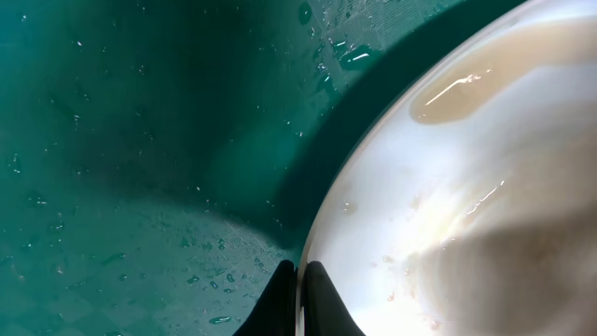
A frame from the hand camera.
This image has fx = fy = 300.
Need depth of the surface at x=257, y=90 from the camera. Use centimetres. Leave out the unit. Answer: 8.2
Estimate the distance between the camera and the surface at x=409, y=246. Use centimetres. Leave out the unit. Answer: 11.0
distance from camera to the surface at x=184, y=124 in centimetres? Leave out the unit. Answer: 8.3
